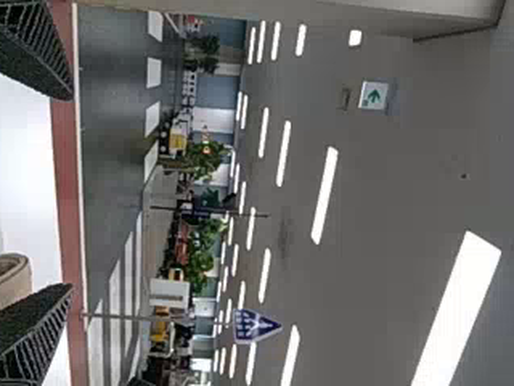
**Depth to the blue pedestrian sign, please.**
3.49 m.

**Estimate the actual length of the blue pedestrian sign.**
0.50 m.

